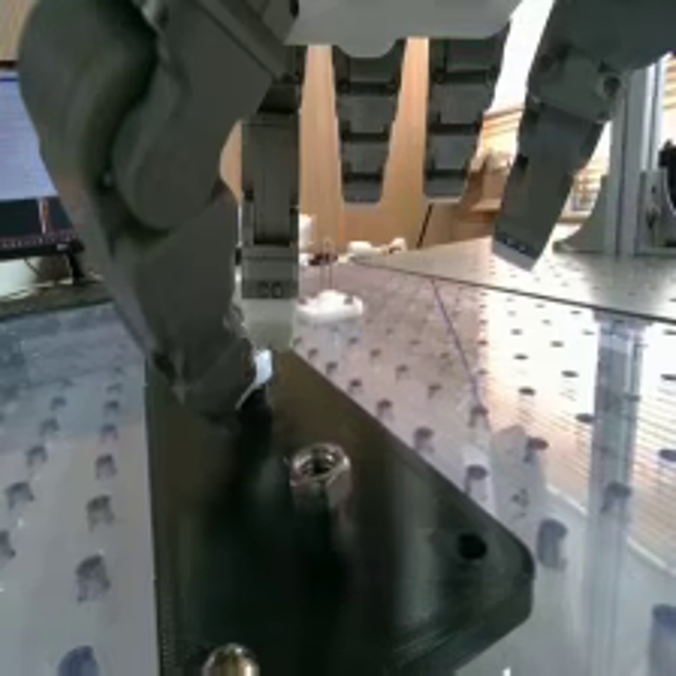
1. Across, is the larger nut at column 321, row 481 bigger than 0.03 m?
No.
